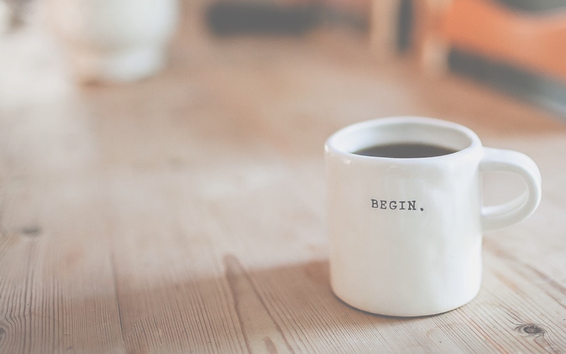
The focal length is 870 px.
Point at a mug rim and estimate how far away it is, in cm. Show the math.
Pixel: (400, 122)
Edges: (326, 139), (476, 135)
Size in the image = √((476 − 326)² + (139 − 135)²) = 150 px
True size ≈ 8.7 cm
Distance from the camera = focal length × true size ÷ size in the image = 870 × 8.7 ÷ 150 = 50.5 cm
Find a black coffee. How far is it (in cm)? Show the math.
Pixel: (404, 150)
Edges: (354, 152), (456, 150)
Size in the image = √((456 − 354)² + (152 − 150)²) = 102 px
True size ≈ 6.0 cm
Distance from the camera = focal length × true size ÷ size in the image = 870 × 6.0 ÷ 102 = 51.2 cm
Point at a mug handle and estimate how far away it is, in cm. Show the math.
Pixel: (518, 203)
Edges: (509, 225), (513, 150)
Size in the image = √((513 − 509)² + (225 − 150)²) = 75 px
True size ≈ 4.1 cm
Distance from the camera = focal length × true size ÷ size in the image = 870 × 4.1 ÷ 75 = 47.6 cm
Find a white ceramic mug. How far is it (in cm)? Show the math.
Pixel: (415, 215)
Edges: (342, 298), (479, 140)
Size in the image = √((479 − 342)² + (298 − 140)²) = 209 px
True size ≈ 11.4 cm
Distance from the camera = focal length × true size ÷ size in the image = 870 × 11.4 ÷ 209 = 47.5 cm
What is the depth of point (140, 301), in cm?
51.3
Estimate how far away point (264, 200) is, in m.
0.66
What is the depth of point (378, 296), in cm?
47.8
